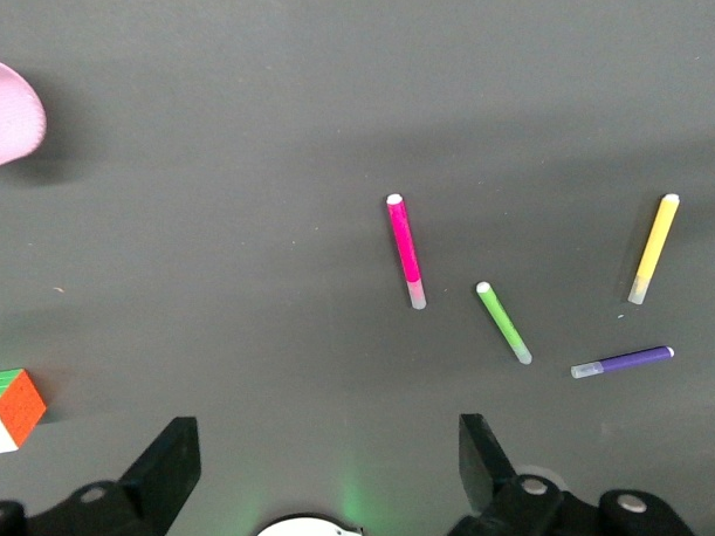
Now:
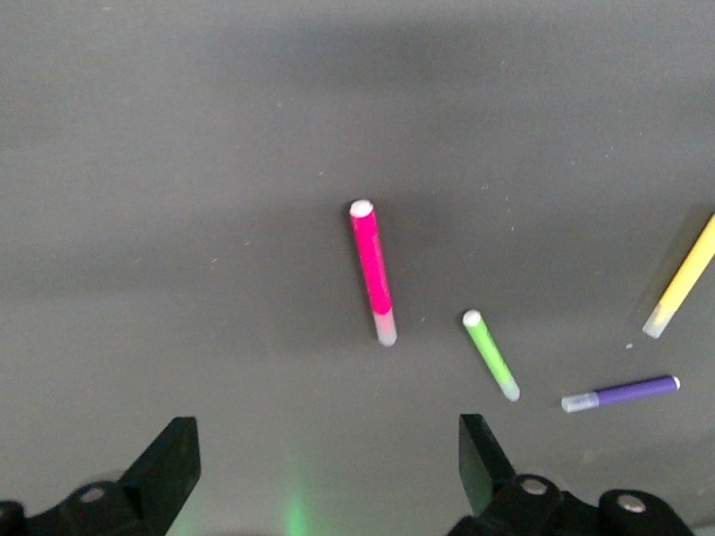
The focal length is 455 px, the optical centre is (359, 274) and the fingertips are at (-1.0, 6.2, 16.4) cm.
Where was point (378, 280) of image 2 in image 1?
[409, 254]
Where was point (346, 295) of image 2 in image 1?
[386, 269]
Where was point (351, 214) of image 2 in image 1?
[387, 203]
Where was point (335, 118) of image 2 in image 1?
[375, 142]
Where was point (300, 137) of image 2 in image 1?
[351, 152]
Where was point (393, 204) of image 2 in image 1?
[417, 197]
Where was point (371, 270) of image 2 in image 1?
[403, 246]
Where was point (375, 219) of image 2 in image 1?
[404, 206]
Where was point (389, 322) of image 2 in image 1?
[419, 289]
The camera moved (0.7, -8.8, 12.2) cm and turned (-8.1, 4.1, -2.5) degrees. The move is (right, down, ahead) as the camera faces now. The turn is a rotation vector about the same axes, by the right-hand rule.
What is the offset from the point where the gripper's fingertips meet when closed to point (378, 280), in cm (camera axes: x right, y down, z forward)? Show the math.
Match in image 1: (409, 254)
Lens distortion: small
Corrected for the turn = (409, 254) rotated by (8.1, -4.1, 2.5) degrees = (379, 191)
Parallax in y = 191 − 280 = -89 px
Pixels from centre = 191 − 274 = -83 px
Depth = (focal length × move down − pixels from centre × move ahead) / parallax = (455 × (-8.8) − (-83) × 12.2) / (-89) = (-4004 − (-1012.6)) / (-89) = -2991.4 / (-89) = 33.6 cm
Right of the camera = (x − centre x) × depth / focal length = (378 − 359) × 33.6 / 455 = 1.4 cm
Down from the camera = (y − centre y) × depth / focal length = (280 − 274) × 33.6 / 455 = 0.4 cm
From the fingertips = (right, down, depth) − fingertips = (1.4, 0.4, 33.6) − (-1.0, 6.2, 16.4) = (2.4, -5.8, 17.2) cm
Between the fingers? no
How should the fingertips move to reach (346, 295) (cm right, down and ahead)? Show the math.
Match in image 1: (386, 269)
Lens distortion: small
Corrected for the turn = (386, 269) rotated by (8.1, -4.1, 2.5) degrees = (355, 205)
Parallax in y = 205 − 295 = -90 px
Pixels from centre = 205 − 274 = -69 px
Depth = (focal length × move down − pixels from centre × move ahead) / parallax = (455 × (-8.8) − (-69) × 12.2) / (-90) = (-4004 − (-841.8)) / (-90) = -3162.2 / (-90) = 35.1 cm
Right of the camera = (x − centre x) × depth / focal length = (346 − 359) × 35.1 / 455 = -1.0 cm
Down from the camera = (y − centre y) × depth / focal length = (295 − 274) × 35.1 / 455 = 1.6 cm
From the fingertips = (right, down, depth) − fingertips = (-1.0, 1.6, 35.1) − (-1.0, 6.2, 16.4) = (0.0, -4.6, 18.7) cm
Between the fingers? no
